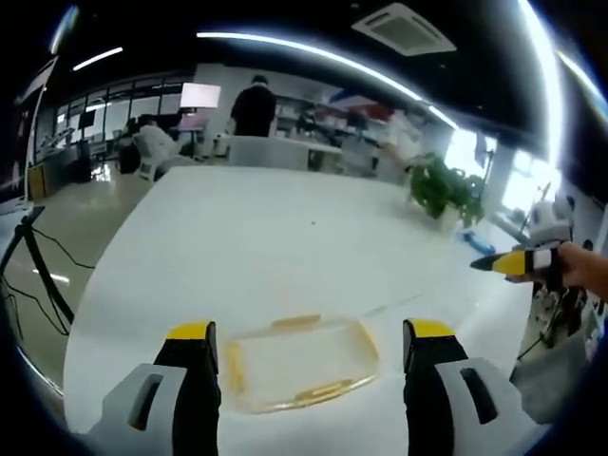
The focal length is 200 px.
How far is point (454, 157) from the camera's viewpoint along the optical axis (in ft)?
13.02

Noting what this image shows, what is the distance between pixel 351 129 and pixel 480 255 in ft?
15.82

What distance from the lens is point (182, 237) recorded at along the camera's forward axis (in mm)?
371

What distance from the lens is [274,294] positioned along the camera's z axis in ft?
0.98

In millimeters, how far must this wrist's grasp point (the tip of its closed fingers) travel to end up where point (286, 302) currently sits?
178

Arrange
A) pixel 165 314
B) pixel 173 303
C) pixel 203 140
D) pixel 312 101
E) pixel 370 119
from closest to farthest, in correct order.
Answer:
pixel 165 314 → pixel 173 303 → pixel 203 140 → pixel 312 101 → pixel 370 119

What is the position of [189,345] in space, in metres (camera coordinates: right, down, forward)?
(-0.059, 0.057, 0.074)

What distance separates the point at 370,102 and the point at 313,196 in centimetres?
508.0

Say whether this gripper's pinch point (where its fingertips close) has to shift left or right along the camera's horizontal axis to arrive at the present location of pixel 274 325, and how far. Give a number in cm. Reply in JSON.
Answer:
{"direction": "left", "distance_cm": 4.5}

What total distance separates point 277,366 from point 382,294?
0.23 m

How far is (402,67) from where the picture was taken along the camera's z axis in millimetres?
2685

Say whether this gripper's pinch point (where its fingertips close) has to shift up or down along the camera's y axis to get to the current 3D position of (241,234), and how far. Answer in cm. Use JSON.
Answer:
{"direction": "up", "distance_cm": 3.9}

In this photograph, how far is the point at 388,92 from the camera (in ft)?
13.61

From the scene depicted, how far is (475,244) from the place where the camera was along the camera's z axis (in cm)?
63.6

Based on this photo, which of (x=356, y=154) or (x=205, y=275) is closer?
(x=205, y=275)

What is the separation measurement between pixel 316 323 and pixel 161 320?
0.22m

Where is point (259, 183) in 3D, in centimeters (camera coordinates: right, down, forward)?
(-19.8, -17.8, 77.0)

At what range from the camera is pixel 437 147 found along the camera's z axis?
14.135 ft

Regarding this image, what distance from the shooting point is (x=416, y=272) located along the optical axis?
16.49 inches

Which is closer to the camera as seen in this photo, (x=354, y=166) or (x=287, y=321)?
(x=287, y=321)

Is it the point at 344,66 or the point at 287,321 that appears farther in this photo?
the point at 344,66

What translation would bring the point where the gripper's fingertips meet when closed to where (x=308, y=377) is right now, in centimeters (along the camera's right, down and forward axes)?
(0.1, 12.2, 6.3)

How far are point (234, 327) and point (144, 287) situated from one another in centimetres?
16.9

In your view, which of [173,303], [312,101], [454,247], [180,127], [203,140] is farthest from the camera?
[312,101]

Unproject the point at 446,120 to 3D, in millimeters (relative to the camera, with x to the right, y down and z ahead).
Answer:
(3527, -2810, 3767)

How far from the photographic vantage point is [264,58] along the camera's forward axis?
3.02 meters

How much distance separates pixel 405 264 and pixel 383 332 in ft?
0.75
